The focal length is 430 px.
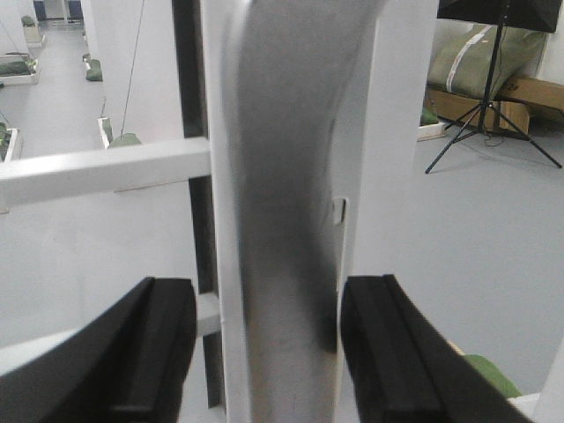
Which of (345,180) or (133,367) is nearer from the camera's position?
(133,367)

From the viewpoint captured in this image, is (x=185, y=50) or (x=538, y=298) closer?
(x=185, y=50)

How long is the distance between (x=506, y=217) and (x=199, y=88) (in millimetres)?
2193

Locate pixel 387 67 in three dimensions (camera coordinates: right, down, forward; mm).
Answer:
(55, -58, 205)

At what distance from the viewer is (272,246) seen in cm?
11.2

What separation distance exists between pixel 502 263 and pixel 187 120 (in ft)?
5.982

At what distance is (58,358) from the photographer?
7.8cm

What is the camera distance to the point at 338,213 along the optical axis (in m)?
0.229

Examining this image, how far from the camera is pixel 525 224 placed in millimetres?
2005

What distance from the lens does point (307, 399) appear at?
0.127 metres

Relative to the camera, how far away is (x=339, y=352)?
127mm

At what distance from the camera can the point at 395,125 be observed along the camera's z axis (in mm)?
218

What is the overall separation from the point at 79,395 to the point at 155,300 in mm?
34

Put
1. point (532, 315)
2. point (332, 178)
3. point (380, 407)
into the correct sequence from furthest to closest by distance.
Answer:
point (532, 315)
point (332, 178)
point (380, 407)

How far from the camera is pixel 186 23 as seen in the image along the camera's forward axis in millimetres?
216

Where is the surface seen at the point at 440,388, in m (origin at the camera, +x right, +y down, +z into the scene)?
(0.030, 0.034, 0.076)
